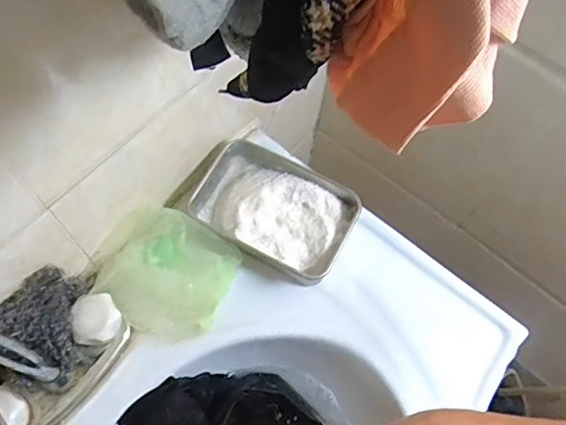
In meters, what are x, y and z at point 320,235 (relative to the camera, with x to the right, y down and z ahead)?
(0.035, 0.022, 0.513)

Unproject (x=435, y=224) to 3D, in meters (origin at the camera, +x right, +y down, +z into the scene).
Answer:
(0.216, 0.017, 0.772)

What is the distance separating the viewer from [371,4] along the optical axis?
177mm

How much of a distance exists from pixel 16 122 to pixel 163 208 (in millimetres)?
216

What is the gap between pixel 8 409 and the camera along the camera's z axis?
0.41 metres

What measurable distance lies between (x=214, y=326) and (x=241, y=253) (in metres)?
0.07

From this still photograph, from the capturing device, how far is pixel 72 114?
0.35 m

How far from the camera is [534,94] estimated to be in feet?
1.64

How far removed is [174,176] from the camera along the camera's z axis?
52.6 cm

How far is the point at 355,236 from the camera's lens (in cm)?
54.3

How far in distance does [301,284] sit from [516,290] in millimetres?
401

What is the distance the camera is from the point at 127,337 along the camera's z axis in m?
0.49

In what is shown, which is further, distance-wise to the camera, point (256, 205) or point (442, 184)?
point (442, 184)

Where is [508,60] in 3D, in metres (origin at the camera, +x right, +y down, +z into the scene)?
(0.204, -0.137, 0.493)

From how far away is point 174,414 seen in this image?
1.526ft

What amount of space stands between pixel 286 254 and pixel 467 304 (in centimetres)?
17.9

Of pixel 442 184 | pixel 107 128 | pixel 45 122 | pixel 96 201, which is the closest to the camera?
pixel 45 122

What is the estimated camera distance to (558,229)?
0.59m

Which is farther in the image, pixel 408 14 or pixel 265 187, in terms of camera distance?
pixel 265 187

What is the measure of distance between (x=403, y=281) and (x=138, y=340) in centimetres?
25.8

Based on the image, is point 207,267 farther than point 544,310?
No

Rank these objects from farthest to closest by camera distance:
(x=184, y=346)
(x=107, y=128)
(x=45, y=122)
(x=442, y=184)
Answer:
(x=442, y=184)
(x=184, y=346)
(x=107, y=128)
(x=45, y=122)

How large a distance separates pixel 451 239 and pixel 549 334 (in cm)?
20.4
